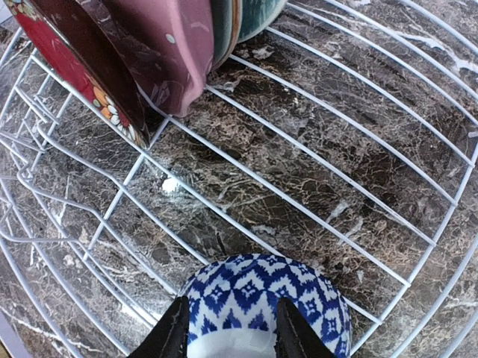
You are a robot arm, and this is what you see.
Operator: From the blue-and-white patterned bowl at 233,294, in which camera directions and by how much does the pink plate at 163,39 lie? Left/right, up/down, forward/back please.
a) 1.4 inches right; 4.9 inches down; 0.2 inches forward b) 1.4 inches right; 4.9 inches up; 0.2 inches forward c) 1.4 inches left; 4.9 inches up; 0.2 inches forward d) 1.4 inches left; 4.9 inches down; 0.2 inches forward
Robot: c
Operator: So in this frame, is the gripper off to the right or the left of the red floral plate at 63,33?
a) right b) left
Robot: a
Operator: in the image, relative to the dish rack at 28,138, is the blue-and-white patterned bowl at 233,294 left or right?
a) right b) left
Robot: a
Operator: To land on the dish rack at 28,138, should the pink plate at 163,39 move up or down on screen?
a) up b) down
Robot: b
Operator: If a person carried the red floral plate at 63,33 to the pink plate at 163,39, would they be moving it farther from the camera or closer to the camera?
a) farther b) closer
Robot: a
